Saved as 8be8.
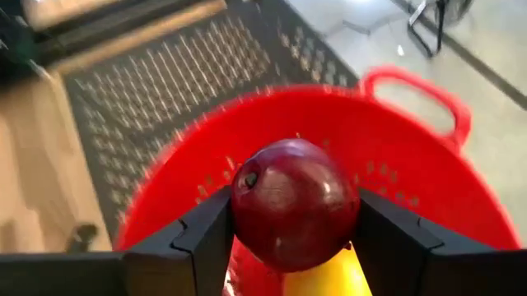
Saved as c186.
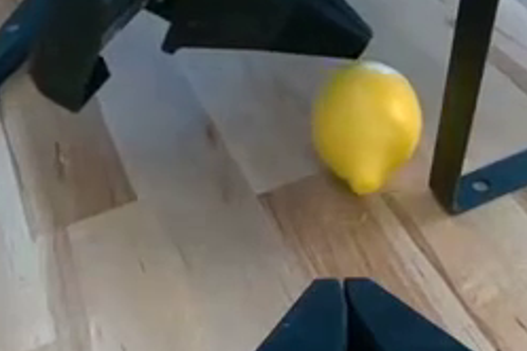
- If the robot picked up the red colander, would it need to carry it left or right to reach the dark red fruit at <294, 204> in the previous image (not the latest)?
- left
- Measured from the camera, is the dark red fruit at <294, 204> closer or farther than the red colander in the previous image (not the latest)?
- closer
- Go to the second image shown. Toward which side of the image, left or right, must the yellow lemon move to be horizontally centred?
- left
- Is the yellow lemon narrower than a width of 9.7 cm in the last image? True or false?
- true
